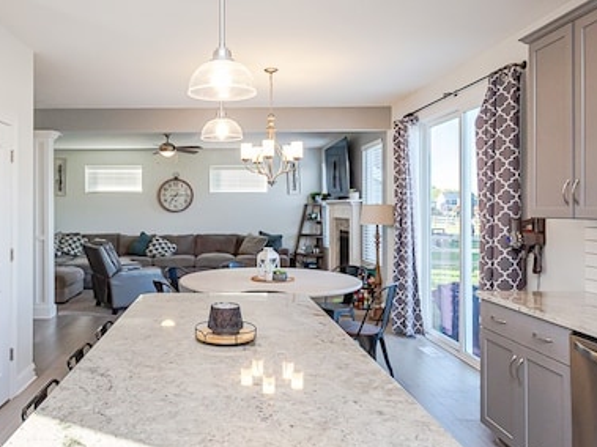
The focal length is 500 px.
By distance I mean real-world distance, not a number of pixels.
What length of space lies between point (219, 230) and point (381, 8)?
6.75m

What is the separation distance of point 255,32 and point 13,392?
2.99 m

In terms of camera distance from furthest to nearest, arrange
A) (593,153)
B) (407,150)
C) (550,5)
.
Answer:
1. (407,150)
2. (550,5)
3. (593,153)

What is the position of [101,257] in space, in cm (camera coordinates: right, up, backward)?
(-246, -42, -600)

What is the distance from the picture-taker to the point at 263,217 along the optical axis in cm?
943

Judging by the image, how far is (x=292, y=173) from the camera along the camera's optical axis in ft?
30.5

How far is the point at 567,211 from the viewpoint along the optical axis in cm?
274

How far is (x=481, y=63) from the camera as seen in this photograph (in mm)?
4107

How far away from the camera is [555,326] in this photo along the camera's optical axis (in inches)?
96.0

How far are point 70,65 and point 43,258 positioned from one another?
2.91m

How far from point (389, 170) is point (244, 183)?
388 cm

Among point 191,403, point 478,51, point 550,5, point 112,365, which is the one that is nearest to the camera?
point 191,403

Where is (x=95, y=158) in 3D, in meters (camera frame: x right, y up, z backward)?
(-3.83, 1.23, -9.00)

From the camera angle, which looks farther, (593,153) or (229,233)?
(229,233)

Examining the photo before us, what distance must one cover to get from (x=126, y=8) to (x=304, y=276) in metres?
2.53

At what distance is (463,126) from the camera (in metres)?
4.54

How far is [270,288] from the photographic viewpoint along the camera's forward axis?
372cm

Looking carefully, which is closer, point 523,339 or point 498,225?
point 523,339

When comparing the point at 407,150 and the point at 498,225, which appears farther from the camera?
the point at 407,150

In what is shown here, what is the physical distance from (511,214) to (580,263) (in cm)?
51

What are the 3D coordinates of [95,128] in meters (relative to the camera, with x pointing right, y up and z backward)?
(-2.39, 1.12, -5.62)

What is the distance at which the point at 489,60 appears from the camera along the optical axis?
399 centimetres

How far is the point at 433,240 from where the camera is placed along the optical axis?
17.6 ft
